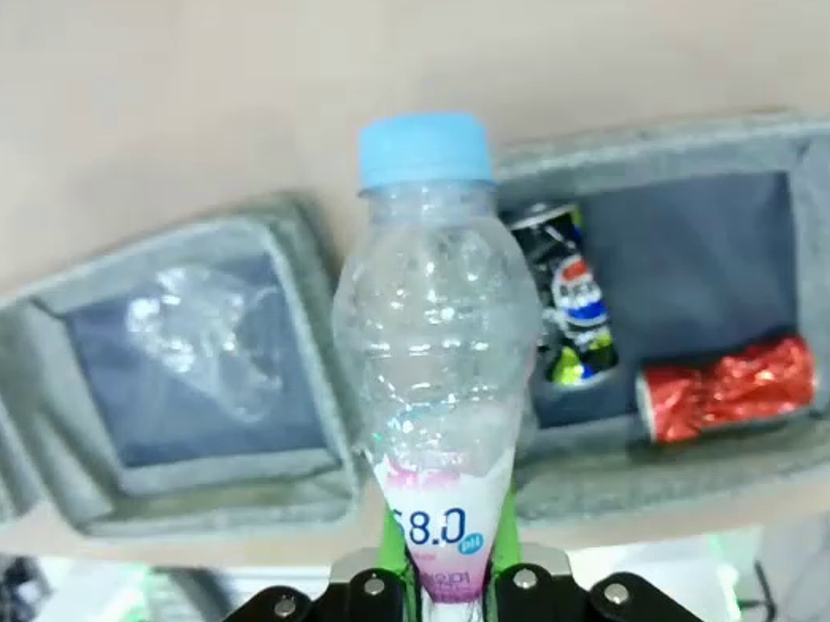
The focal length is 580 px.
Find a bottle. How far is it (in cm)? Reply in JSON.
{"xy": [438, 318], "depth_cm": 10.9}
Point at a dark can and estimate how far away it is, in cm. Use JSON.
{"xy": [578, 349], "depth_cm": 34.3}
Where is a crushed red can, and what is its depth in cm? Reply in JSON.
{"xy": [762, 381], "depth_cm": 33.7}
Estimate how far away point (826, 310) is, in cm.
34.1
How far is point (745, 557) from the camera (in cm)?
59.4
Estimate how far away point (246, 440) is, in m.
0.46
